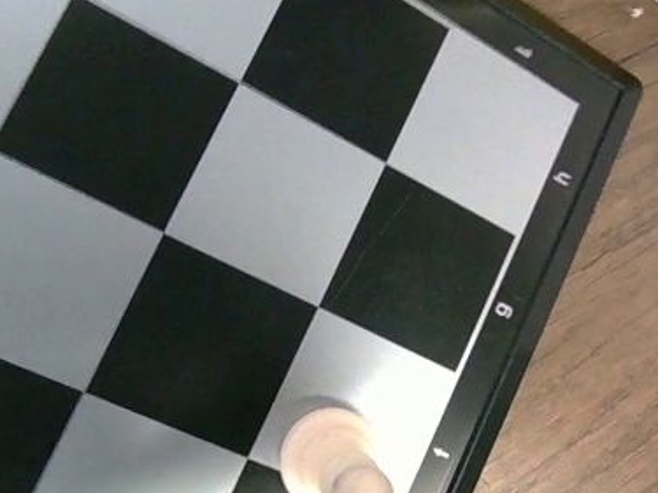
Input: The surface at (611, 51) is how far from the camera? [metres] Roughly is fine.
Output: 0.17 metres
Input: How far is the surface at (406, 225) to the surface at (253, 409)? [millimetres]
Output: 47 millimetres
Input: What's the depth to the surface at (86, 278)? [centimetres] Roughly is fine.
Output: 13 centimetres
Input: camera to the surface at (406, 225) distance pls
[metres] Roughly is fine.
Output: 0.14 metres
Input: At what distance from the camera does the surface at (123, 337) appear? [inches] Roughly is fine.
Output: 5 inches
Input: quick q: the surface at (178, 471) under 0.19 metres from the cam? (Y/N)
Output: Y
